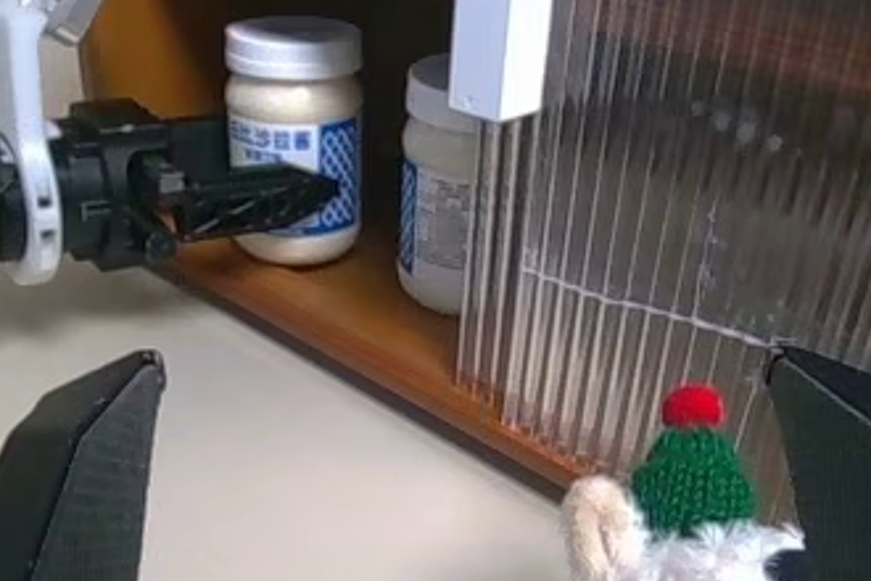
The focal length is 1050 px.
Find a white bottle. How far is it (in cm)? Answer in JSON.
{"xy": [294, 88], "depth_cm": 38.7}
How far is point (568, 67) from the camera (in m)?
0.28
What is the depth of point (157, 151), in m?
0.38
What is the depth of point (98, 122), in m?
0.37
